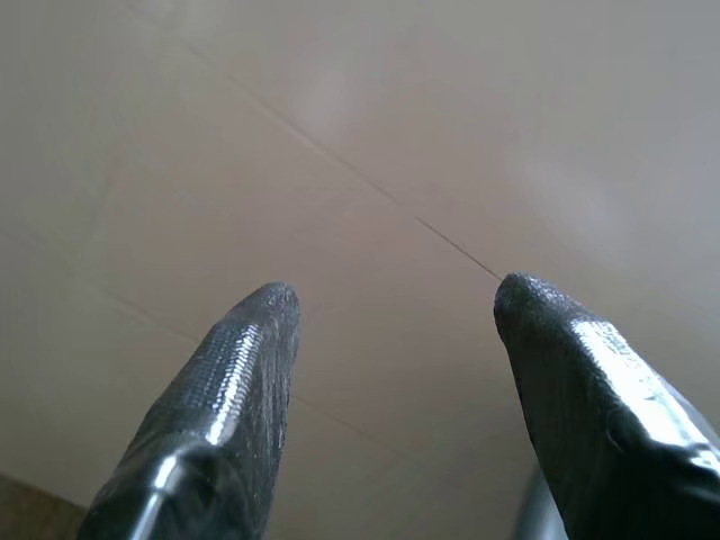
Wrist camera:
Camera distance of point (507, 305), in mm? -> 98 mm
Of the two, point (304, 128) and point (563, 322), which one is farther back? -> Point (304, 128)
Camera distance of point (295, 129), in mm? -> 301 mm
